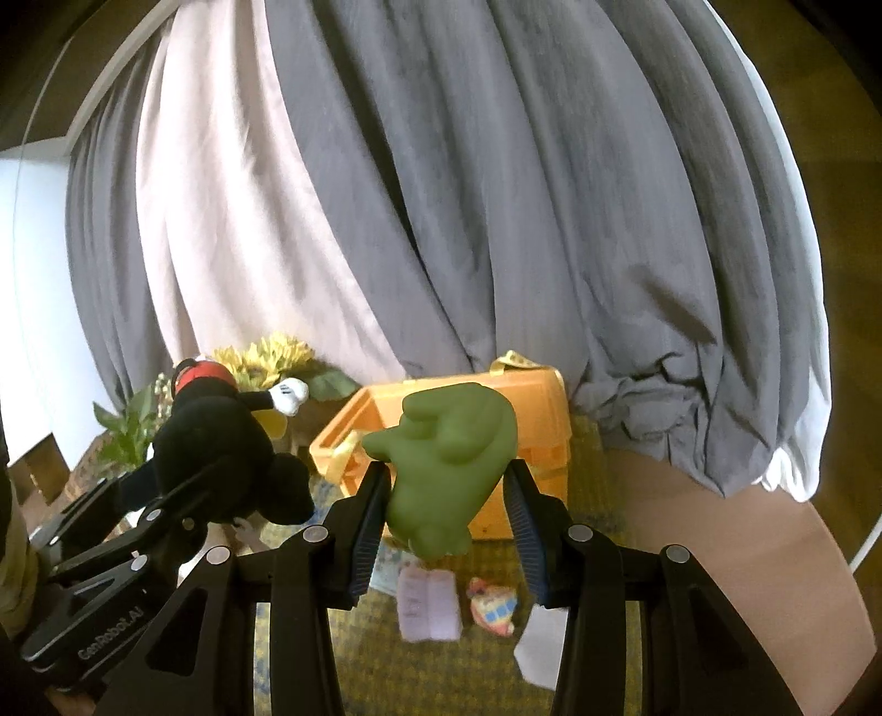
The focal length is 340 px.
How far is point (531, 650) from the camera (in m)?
0.219
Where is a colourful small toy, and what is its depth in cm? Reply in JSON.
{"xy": [494, 606], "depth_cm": 25.0}
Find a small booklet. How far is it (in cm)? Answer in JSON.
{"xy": [430, 606], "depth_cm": 25.4}
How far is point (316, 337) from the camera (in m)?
0.539
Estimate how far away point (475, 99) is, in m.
0.317
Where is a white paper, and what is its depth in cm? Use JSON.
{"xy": [543, 645], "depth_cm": 22.0}
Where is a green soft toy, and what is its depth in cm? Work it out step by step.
Position in the image: (447, 468)
Endpoints: (392, 488), (517, 448)
Size in the image = √((517 - 392)² + (488 - 448)²) = 131 px
True size ≈ 4.0 cm
Depth = focal length × true size / size in the image = 340 × 4.0 / 131 = 10.4 cm
